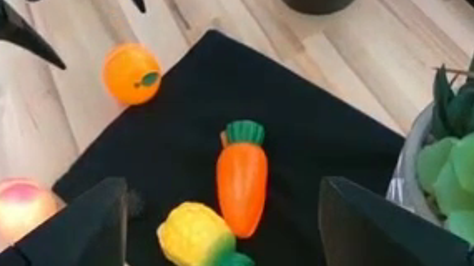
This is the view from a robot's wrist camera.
1. For my lab report, what is the width of the carrot at (241,160)? [centimeters] No need to be exact. Spell it out.
four centimetres
2. Measure the carrot at (241,160) for me, longest side. [centimeters] No need to be exact. Spell it out.
nine centimetres
3. need width of the orange ball at (130,70)
[centimeters] No need to be exact. Spell it out.
five centimetres
